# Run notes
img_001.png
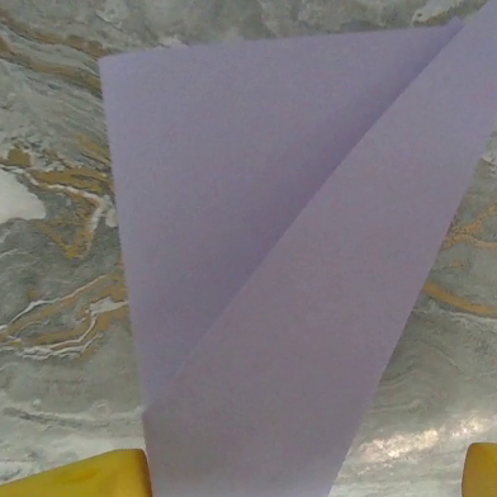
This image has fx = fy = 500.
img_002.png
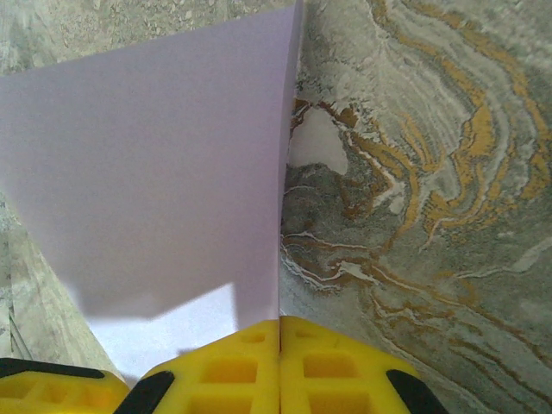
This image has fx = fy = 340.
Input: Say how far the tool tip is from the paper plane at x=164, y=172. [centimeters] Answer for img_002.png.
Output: Something like 7 centimeters.
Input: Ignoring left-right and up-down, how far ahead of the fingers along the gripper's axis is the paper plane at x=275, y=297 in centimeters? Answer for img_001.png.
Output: About 2 centimeters.
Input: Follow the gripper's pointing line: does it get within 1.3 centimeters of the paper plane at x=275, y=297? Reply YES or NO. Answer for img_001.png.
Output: NO
